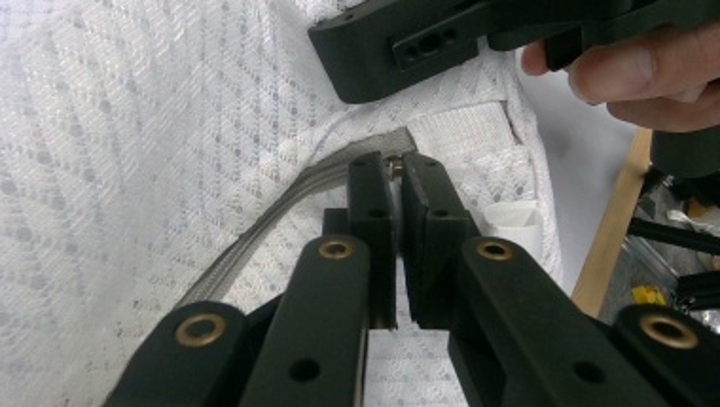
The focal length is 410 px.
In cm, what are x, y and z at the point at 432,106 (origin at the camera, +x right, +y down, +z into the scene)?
(2.3, -3.0, 12.9)

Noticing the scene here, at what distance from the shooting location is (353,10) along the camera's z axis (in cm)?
10.9

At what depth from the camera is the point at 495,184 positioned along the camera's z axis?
12.6 cm

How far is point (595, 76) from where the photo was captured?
113mm

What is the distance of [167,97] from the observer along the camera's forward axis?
0.396 ft

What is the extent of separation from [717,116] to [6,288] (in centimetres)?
20.8

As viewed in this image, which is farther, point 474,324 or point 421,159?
point 421,159

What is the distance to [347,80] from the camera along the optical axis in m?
0.11

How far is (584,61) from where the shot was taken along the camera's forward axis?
0.375 ft

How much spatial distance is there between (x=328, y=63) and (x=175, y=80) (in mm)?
47

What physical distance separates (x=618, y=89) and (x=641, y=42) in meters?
0.01

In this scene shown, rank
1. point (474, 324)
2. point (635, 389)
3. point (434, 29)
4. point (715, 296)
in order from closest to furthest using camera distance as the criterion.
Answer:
point (635, 389) → point (474, 324) → point (434, 29) → point (715, 296)

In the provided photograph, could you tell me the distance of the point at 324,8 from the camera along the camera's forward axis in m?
0.11

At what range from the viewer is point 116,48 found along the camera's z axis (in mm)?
114

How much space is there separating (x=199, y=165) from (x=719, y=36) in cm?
14.6

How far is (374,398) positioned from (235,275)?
0.182 ft

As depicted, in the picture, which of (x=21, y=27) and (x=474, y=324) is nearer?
(x=474, y=324)

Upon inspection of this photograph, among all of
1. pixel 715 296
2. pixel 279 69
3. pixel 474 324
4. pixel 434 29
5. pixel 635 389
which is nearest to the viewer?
pixel 635 389

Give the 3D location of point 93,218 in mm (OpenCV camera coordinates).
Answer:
(-70, 4, 108)

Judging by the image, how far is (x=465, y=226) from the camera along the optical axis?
0.265 feet

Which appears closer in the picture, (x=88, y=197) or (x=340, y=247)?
(x=340, y=247)

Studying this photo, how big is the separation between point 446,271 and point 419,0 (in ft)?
0.22

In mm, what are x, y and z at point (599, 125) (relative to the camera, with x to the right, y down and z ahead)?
(136, -44, 230)
